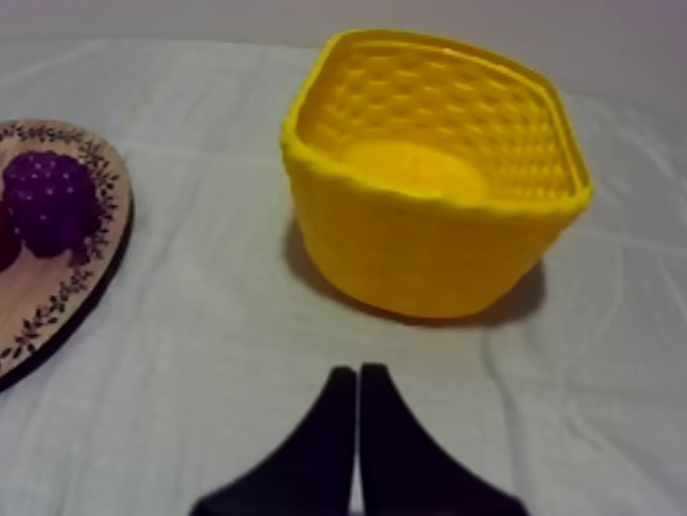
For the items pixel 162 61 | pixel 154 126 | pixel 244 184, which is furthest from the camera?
pixel 162 61

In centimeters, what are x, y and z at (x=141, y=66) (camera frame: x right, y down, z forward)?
(-22.8, -21.3, 54.1)

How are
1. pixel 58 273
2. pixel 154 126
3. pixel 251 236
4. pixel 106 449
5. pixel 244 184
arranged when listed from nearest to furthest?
pixel 106 449 < pixel 58 273 < pixel 251 236 < pixel 244 184 < pixel 154 126

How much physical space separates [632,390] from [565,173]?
0.503ft

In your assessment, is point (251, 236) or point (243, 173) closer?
point (251, 236)

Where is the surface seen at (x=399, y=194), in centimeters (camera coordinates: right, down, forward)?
(2.7, -3.1, 25.6)

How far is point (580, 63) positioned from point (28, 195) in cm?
62.3

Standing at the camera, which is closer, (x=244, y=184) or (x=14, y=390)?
(x=14, y=390)

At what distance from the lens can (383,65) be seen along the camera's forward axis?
0.417m

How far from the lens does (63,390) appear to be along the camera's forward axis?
272 mm

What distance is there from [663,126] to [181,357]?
0.650m

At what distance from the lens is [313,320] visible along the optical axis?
330 millimetres

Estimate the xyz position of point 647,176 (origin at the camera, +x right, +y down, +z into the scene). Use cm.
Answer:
(32.9, -9.0, 50.7)

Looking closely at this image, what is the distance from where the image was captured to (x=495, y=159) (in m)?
0.434

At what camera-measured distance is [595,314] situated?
0.357 m

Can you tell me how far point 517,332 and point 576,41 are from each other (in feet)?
1.438

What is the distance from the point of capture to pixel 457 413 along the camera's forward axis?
0.961 ft

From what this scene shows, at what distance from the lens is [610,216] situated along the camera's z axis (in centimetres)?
44.5

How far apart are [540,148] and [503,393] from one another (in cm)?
18.6

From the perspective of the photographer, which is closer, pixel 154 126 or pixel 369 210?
pixel 369 210

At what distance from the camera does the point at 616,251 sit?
410mm

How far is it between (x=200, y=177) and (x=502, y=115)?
0.832 feet

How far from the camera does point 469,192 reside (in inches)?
17.17
